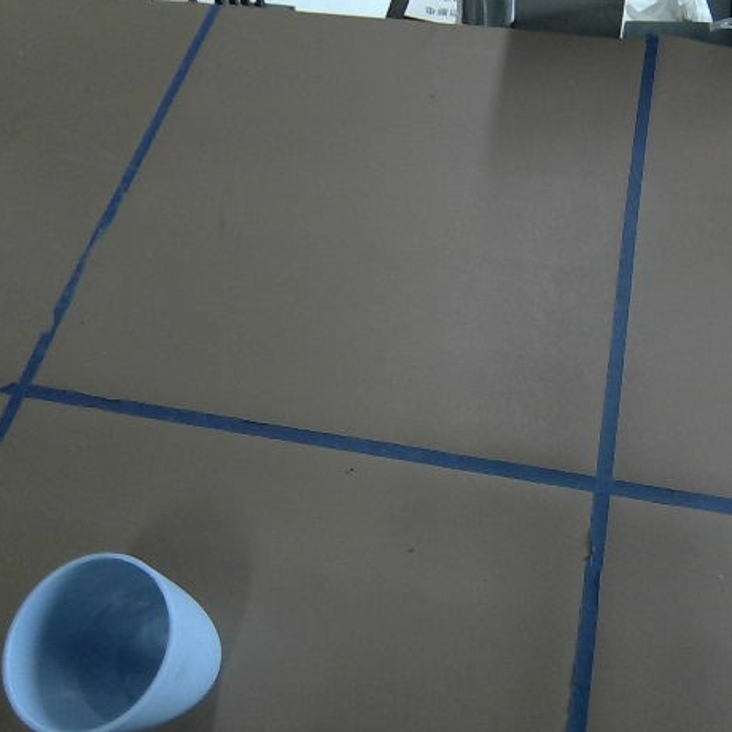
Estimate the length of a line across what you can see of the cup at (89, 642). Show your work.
Physical size ≈ 10.6 cm
Edge pixels: (5, 642), (218, 642)
Size in pixels = 218 − 5 = 213 px
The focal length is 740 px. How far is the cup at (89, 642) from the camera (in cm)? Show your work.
Distance = focal length × physical size / size in pixels = 740 × 10.6 / 213 = 36.8 cm
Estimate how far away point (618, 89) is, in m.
0.61
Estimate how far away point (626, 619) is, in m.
0.42
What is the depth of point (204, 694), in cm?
41.2
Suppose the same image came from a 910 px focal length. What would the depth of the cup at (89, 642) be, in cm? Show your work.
Distance = focal length × physical size / size in pixels = 910 × 10.6 / 213 = 45.3 cm
